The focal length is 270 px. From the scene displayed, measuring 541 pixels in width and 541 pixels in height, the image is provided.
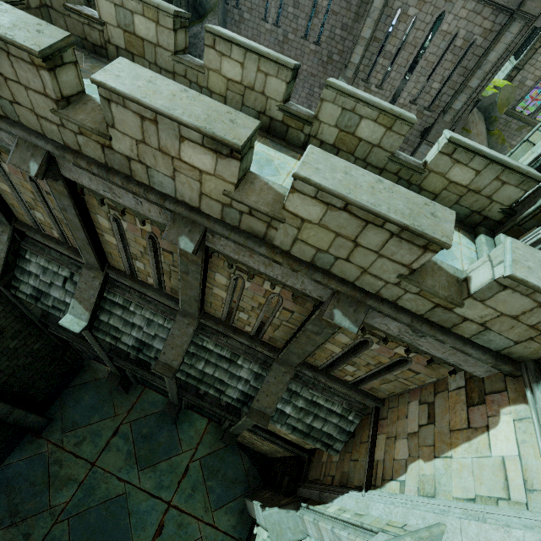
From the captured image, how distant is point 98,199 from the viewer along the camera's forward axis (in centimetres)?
589

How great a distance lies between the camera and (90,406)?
1480 cm

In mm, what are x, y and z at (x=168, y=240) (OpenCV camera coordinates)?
(-1808, -533, 4801)

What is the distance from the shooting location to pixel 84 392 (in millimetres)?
15070

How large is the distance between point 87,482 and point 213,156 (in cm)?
1705

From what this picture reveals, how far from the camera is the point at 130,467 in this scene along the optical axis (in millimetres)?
13758

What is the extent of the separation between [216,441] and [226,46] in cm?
1743

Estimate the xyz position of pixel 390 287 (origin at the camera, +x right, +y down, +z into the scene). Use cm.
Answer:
(193, 28, 434)

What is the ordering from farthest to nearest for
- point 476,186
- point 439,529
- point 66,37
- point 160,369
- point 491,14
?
point 491,14, point 160,369, point 476,186, point 439,529, point 66,37

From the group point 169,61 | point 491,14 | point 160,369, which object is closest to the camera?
point 169,61

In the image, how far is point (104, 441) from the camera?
14094 millimetres

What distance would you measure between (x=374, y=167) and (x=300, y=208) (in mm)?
3641

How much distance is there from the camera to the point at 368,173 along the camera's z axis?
146 inches

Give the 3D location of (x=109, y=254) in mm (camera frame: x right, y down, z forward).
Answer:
(-4628, -449, 7773)

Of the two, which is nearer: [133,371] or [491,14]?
[133,371]

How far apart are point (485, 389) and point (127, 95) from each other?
7.78 m

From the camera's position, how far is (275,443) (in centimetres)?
1149

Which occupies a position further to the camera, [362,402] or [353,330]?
[362,402]

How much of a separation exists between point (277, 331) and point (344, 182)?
476 cm

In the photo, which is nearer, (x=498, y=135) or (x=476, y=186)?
(x=476, y=186)

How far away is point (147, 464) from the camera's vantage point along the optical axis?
13992mm

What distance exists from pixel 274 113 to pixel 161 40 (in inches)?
118

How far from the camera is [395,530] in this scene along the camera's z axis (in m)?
5.08
